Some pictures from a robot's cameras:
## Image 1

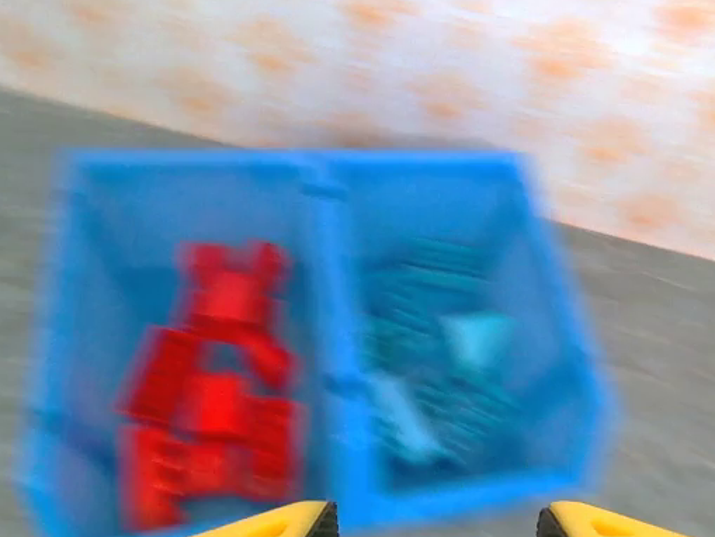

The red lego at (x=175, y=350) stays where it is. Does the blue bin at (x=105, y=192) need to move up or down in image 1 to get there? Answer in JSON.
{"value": "down"}

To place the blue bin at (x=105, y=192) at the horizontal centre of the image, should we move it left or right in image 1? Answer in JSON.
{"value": "right"}

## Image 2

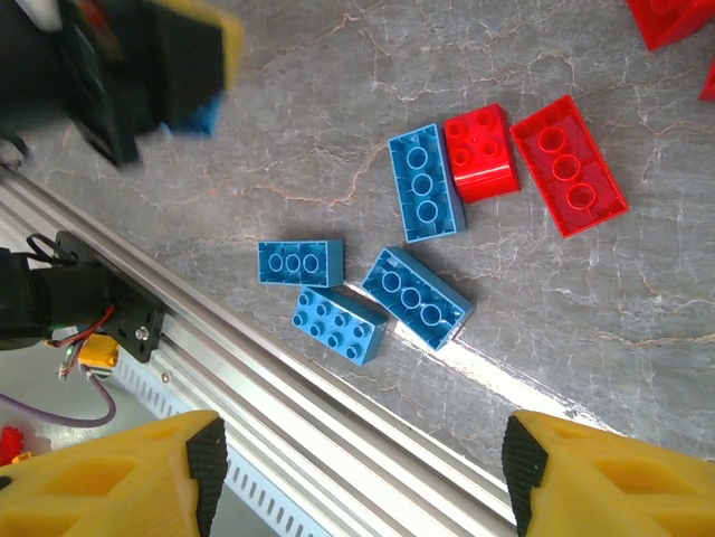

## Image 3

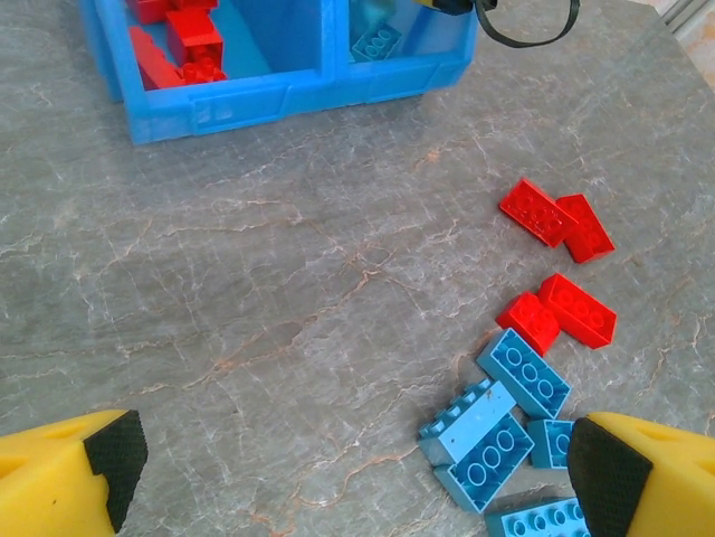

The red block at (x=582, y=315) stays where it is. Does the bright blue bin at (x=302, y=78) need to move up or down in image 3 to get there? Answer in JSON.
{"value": "down"}

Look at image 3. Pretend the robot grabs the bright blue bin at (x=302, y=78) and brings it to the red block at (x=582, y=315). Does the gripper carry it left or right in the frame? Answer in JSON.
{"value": "right"}

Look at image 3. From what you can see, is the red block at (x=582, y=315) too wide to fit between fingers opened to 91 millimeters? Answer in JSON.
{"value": false}

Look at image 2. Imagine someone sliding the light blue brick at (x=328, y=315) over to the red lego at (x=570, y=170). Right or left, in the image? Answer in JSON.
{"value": "right"}

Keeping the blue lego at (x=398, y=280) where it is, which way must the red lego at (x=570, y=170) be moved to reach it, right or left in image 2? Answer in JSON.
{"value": "left"}

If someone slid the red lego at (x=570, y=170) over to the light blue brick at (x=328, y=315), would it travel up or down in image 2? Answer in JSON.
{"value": "down"}

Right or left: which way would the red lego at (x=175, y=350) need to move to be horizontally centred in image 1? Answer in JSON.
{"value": "right"}

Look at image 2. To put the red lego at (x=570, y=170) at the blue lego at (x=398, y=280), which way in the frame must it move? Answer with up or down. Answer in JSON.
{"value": "down"}

